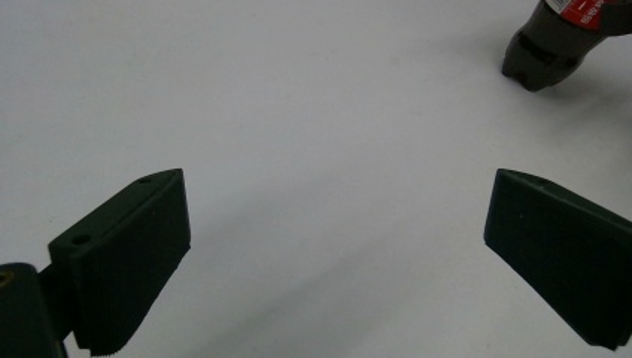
range to the spot at x=526, y=272: 0.084 m
distance from the spot at x=175, y=302 to the spot at x=102, y=42: 0.212 m
camera range to the spot at x=102, y=287: 0.062 m
sensor-to-spot at x=102, y=42 distance: 0.249 m
the spot at x=427, y=221 z-depth: 0.210 m
